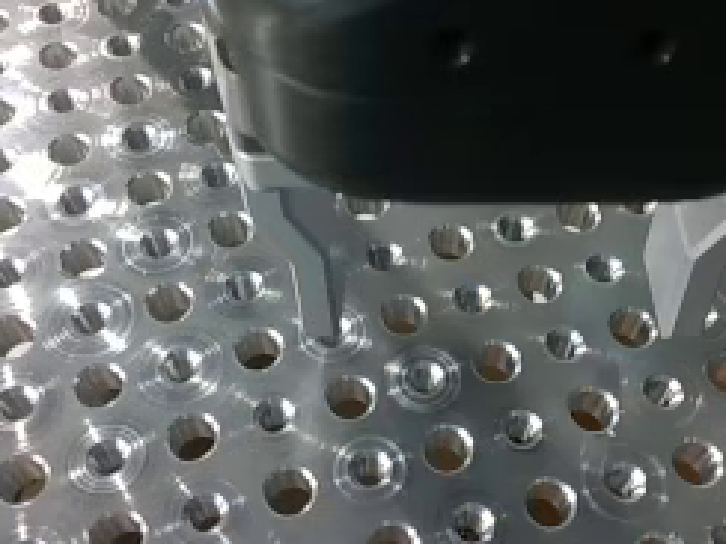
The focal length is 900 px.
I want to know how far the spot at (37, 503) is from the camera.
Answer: 6.2 inches
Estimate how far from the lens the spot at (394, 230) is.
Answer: 7.3 inches
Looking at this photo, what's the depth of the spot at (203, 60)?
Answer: 8.3 inches
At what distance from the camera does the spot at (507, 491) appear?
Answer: 6.1 inches
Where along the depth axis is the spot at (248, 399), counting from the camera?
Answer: 6.5 inches
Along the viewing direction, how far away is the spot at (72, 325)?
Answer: 6.9 inches
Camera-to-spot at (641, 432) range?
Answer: 6.4 inches
